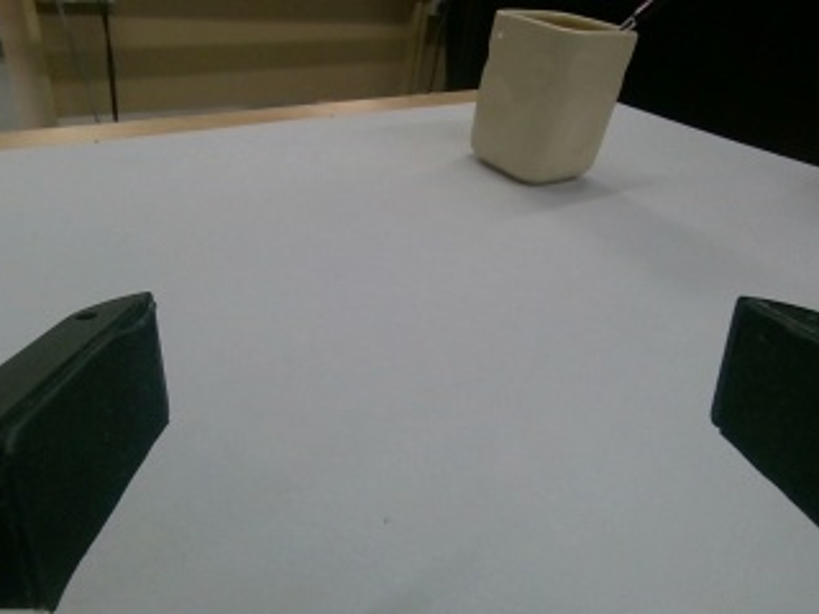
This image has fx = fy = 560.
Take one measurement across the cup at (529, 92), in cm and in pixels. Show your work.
Physical size ≈ 9.7 cm
Opposite edges: (482, 81), (611, 113)
Size in pixels = √((611 − 482)² + (113 − 81)²) = 133 px
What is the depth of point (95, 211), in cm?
30.8
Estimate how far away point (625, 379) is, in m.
0.244
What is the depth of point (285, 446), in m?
0.193
